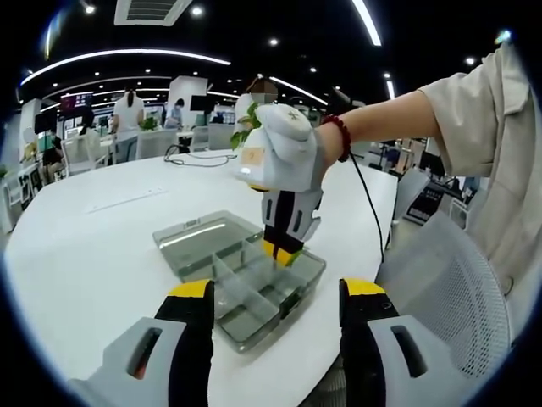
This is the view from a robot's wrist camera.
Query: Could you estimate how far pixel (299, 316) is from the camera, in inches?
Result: Looks like 7.5 in.
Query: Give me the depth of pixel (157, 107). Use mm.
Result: Somewhere near 4053 mm.
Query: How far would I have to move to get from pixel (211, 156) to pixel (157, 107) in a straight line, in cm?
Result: Around 519.8 cm, point to point.
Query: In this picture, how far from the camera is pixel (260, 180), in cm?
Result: About 14.1 cm.
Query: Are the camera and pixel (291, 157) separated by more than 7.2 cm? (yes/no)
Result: Yes
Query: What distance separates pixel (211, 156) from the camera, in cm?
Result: Maybe 98.7 cm.
